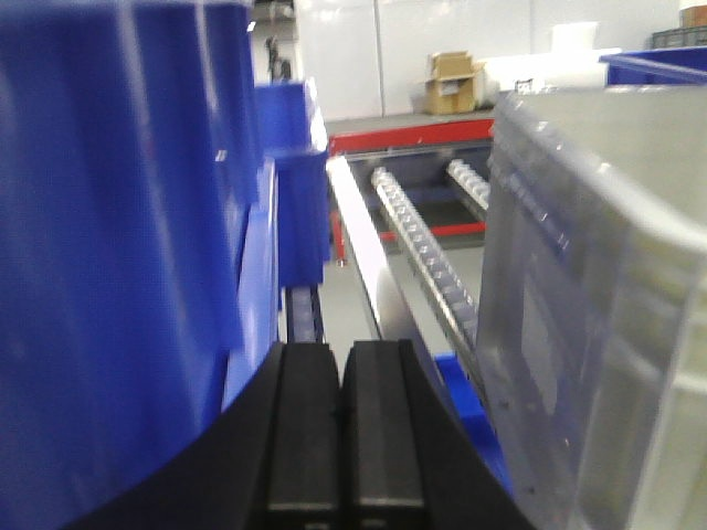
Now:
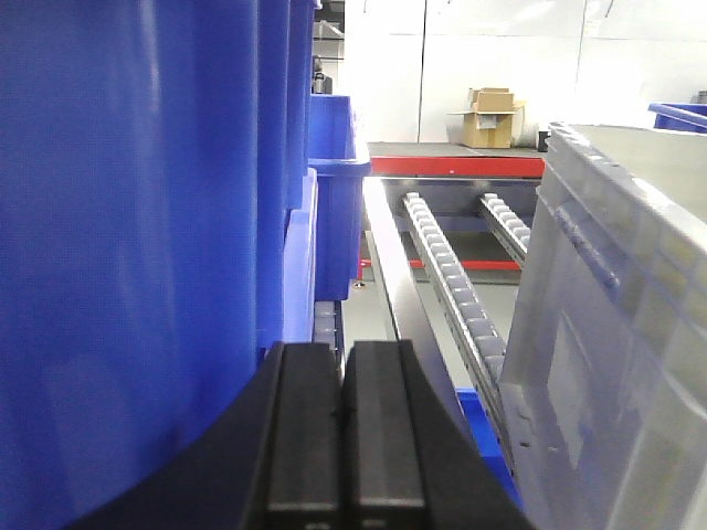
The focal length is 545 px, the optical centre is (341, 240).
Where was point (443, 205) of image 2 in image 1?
[410, 178]
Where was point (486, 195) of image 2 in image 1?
[451, 164]
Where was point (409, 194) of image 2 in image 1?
[375, 172]
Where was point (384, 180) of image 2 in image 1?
[350, 161]
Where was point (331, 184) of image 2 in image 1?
[293, 175]
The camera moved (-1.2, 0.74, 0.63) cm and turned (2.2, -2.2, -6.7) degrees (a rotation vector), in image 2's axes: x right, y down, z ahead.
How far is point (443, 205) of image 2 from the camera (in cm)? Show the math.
Match in image 1: (410, 178)
Lens distortion: small
With the camera's turn undone = (410, 178) rotated by (-2.2, 2.2, 6.7) degrees = (437, 208)
Parallax in x = 437 - 443 = -6 px, too small to triangulate
Depth by eye: about 119.7 cm
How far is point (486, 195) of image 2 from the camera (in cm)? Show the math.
Match in image 1: (451, 164)
Lens distortion: small
With the camera's turn undone = (451, 164) rotated by (-2.2, 2.2, 6.7) degrees = (479, 199)
Parallax in x = 479 - 486 = -7 px, too small to triangulate
Depth by eye: about 116.1 cm
